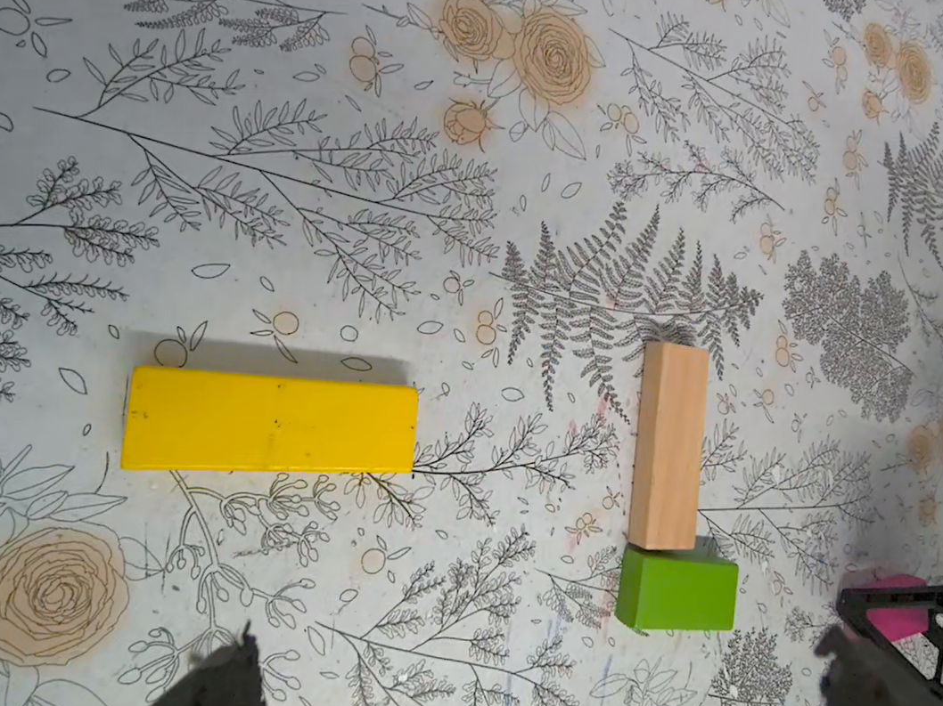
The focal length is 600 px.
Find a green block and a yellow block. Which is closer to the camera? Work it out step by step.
Green block: pixel (677, 585), depth ≈ 27.2 cm
Yellow block: pixel (220, 422), depth ≈ 19.0 cm
Comparison: 19.0 < 27.2
Answer: yellow block
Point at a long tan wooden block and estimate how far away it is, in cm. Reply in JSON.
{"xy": [677, 366], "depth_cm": 27.9}
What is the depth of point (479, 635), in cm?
24.2
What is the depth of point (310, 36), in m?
0.223
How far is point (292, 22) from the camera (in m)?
0.220
